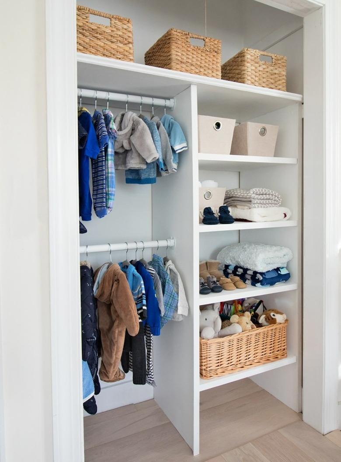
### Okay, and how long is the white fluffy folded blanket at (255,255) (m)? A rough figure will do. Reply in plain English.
Roughly 0.4 meters at its longest.

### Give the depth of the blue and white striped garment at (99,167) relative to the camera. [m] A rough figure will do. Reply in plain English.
Roughly 2.0 meters.

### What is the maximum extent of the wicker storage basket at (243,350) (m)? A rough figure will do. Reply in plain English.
My estimate is 0.4 meters.

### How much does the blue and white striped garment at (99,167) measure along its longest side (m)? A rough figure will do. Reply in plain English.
Roughly 0.5 meters.

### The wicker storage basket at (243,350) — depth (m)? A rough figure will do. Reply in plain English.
I'd estimate 2.3 meters.

